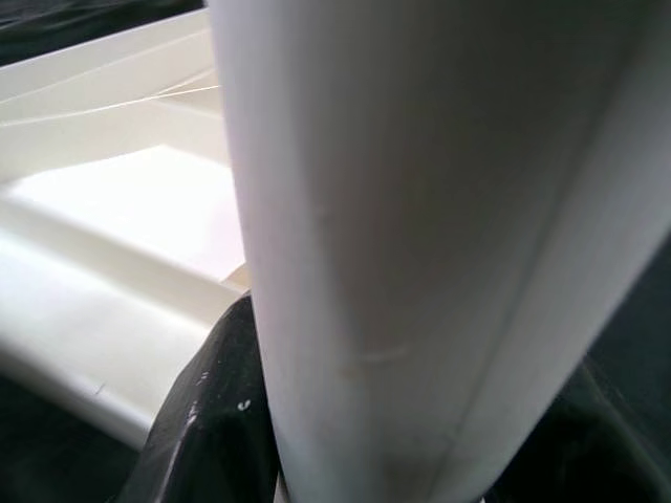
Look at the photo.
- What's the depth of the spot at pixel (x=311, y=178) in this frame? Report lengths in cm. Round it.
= 5
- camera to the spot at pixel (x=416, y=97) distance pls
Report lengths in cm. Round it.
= 4
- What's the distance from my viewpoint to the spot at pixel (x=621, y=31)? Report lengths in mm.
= 39
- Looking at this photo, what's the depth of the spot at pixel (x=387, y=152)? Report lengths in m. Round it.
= 0.04
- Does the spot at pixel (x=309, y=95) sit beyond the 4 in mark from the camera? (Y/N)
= N
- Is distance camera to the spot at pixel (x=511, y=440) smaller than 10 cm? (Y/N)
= Y
